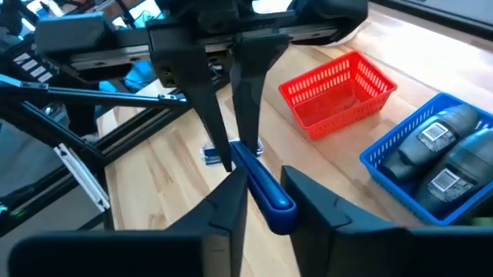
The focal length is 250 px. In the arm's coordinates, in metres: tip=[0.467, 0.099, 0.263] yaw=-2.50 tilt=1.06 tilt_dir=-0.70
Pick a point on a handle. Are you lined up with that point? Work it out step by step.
Handle: at (269, 195)
Going straight down, the gripper lands at: (269, 180)
Offset right in the image ≈ 0.004 m
Offset up in the image ≈ -0.014 m
Image right, in the arm's axes = (cos(yaw), sin(yaw)) = (cos(-2.50), sin(-2.50)) = (-0.801, -0.598)
Image up, in the arm's axes = (-sin(yaw), cos(yaw)) = (0.598, -0.801)
Move = offset right * image right + offset up * image up = 0.004 * (-0.801, -0.598) + (-0.014) * (0.598, -0.801) = (-0.012, 0.009) m
Goal = tip + move = (0.467, 0.099) + (-0.012, 0.009) = (0.455, 0.108) m
Distance to move = sqrt((-0.012)^2 + 0.009^2) = 0.015 m
Lined up (within 0.02 m)? 0.015 < 0.02, so yes
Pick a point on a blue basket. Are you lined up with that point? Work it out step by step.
Blue basket: at (377, 157)
Going straight down, the gripper lands at: (269, 180)
Offset right in the image ≈ 0.085 m
Offset up in the image ≈ 0.134 m
Image right, in the arm's axes = (cos(yaw), sin(yaw)) = (cos(-2.50), sin(-2.50)) = (-0.801, -0.598)
Image up, in the arm's axes = (-sin(yaw), cos(yaw)) = (0.598, -0.801)
Move = offset right * image right + offset up * image up = 0.085 * (-0.801, -0.598) + 0.134 * (0.598, -0.801) = (0.012, -0.158) m
Goal = tip + move = (0.467, 0.099) + (0.012, -0.158) = (0.479, -0.059) m
Distance to move = sqrt(0.012^2 + (-0.158)^2) = 0.158 m
Lined up (within 0.02 m)? 0.158 >= 0.02, so no
